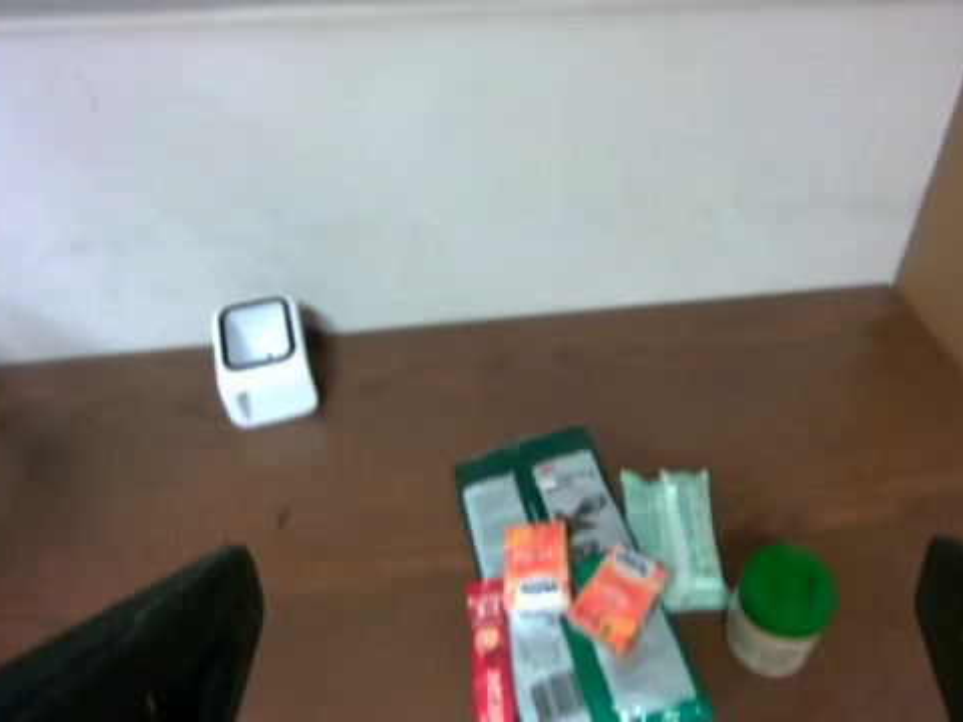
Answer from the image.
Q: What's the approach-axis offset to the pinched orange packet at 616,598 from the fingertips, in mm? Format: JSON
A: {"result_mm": 308}
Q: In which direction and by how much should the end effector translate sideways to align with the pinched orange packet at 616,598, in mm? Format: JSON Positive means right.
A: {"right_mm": 28}
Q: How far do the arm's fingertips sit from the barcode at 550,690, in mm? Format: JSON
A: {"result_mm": 442}
